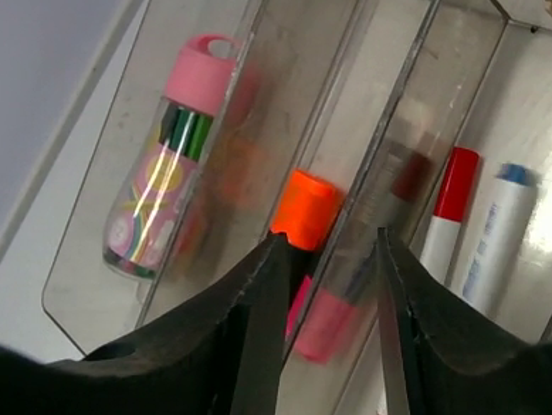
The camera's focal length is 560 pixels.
Input: Advance the TCP 50 millimetres along its approach direction: would it remain short of the orange-capped highlighter at 312,199?
Output: Yep.
Input: Fingertips: closer than 200 millimetres to the blue cap at 517,174?
Output: Yep.
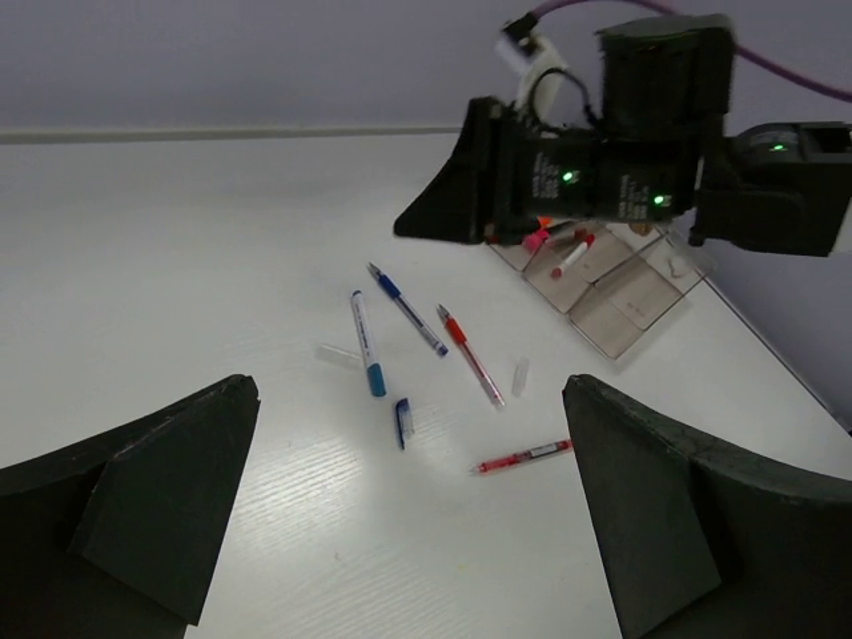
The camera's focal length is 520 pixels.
Input: Advance the TCP 570 millimetres along its approach direction: would it remain short of the blue pen at 433,340?
Output: Nope.
